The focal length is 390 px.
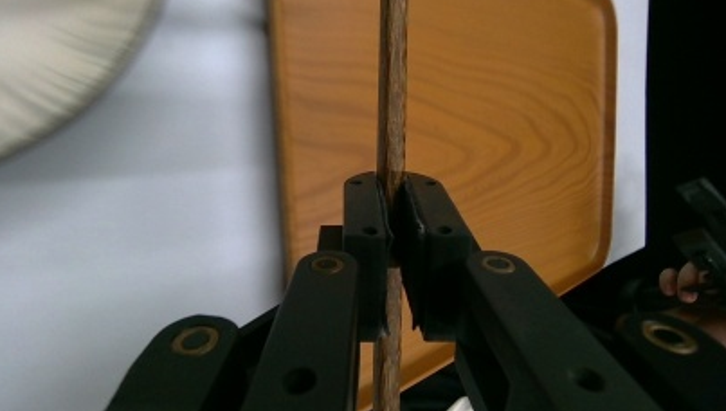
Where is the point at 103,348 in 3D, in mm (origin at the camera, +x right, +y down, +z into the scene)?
(-87, 48, 131)

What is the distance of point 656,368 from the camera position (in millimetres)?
52

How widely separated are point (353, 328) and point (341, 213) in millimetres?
130

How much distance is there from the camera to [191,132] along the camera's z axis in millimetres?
144

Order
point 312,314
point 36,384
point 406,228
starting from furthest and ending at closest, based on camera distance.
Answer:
point 36,384, point 406,228, point 312,314

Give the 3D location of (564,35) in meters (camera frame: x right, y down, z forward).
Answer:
(0.171, -0.144, 0.329)

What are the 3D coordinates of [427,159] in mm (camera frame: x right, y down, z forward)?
(37, -26, 224)

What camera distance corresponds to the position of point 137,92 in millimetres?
131

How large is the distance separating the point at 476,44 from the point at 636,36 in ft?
1.138

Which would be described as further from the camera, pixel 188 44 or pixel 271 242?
pixel 271 242

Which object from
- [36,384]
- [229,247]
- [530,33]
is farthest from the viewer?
[530,33]

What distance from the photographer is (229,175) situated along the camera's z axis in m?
0.154

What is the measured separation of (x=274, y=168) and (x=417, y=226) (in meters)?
0.099

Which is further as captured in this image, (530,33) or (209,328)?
(530,33)

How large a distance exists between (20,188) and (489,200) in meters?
0.244

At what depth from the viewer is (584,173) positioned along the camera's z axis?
377mm

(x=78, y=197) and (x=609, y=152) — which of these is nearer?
(x=78, y=197)

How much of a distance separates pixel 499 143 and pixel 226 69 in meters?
0.193

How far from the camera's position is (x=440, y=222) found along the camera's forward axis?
0.082m

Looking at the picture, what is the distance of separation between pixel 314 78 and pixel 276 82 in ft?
0.068

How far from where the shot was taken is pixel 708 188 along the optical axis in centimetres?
38.2

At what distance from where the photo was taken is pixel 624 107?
45.0cm

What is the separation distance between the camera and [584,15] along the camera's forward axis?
1.161ft
